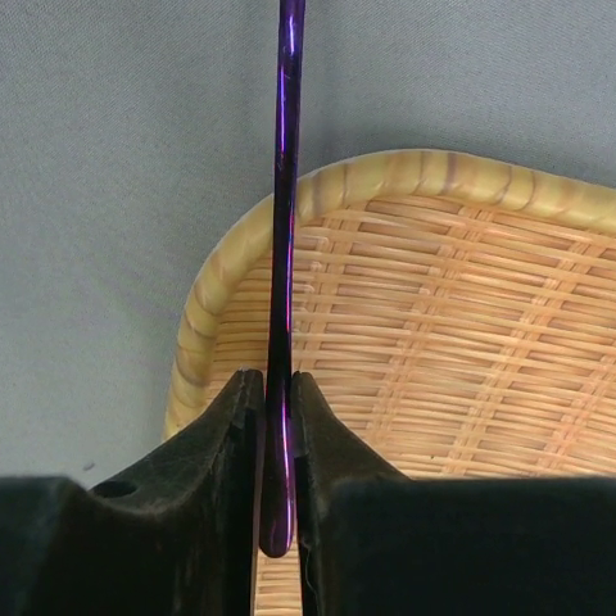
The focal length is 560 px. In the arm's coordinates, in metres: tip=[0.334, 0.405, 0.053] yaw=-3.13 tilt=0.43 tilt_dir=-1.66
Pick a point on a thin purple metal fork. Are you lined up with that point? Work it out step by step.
Thin purple metal fork: at (276, 490)
Where the gripper would land: (276, 339)
Gap right in the picture ≈ 0.000 m
Gap up in the picture ≈ -0.018 m
Picture right, in the arm's axes = (cos(yaw), sin(yaw)) = (cos(-3.13), sin(-3.13)) = (-1.000, -0.012)
Picture up, in the arm's axes = (-sin(yaw), cos(yaw)) = (0.012, -1.000)
Move = gap right · picture right + gap up · picture up = 0.000 · (-1.000, -0.012) + (-0.018) · (0.012, -1.000) = (0.000, 0.018) m
Target = tip + move = (0.334, 0.405) + (0.000, 0.018) = (0.334, 0.423) m
Distance to move = √(0.000² + 0.018²) = 0.018 m
Lined up (within 0.02 m)? 0.018 < 0.02, so yes
